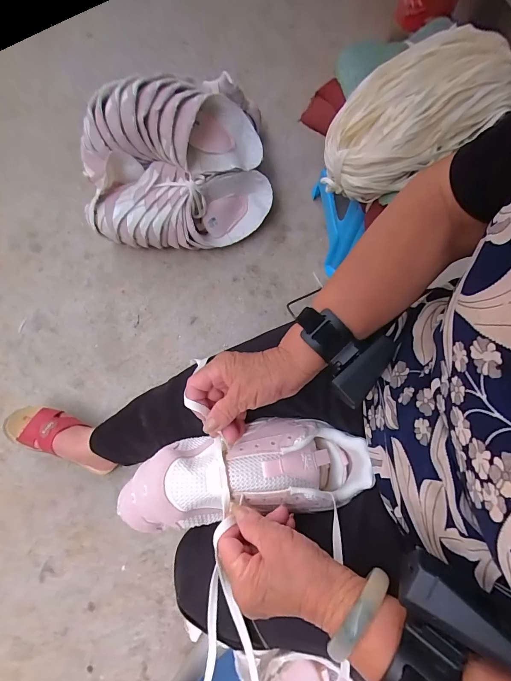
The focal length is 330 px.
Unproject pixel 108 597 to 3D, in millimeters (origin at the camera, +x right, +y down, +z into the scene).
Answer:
(-280, 489, 630)

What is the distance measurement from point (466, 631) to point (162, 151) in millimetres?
832

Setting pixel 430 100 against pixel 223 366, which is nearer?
pixel 223 366

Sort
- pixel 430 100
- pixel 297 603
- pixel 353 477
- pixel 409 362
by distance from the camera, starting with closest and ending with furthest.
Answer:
pixel 297 603
pixel 409 362
pixel 353 477
pixel 430 100

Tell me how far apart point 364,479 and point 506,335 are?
223mm

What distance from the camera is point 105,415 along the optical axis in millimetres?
735

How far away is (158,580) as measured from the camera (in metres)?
0.646

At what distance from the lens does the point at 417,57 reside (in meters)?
0.536

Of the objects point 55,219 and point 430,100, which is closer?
point 430,100

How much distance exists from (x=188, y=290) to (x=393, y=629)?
2.359ft

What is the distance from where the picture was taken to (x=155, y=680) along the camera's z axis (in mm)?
598

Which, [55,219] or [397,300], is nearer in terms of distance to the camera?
[397,300]

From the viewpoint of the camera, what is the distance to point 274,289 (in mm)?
823

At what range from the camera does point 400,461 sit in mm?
285

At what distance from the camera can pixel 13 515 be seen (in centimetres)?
67.8

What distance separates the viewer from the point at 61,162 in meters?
1.030

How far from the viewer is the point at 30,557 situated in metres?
0.660

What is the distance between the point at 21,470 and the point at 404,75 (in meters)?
1.027

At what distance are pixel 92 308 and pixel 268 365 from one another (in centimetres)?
66.3

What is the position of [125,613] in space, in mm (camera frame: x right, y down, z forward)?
(-243, 511, 619)

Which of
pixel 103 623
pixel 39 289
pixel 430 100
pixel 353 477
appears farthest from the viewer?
pixel 39 289

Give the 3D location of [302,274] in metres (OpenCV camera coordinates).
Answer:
(0.120, -0.168, 0.844)

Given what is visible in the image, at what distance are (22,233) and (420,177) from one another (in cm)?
99.2
